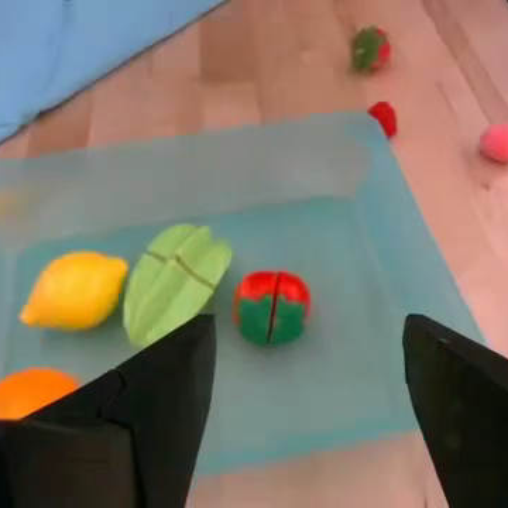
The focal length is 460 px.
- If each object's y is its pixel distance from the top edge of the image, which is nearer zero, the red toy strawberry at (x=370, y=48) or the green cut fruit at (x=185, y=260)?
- the red toy strawberry
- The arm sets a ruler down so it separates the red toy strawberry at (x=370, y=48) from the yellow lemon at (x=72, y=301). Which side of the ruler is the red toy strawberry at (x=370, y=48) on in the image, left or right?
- right
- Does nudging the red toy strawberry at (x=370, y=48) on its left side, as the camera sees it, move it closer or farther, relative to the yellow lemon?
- farther
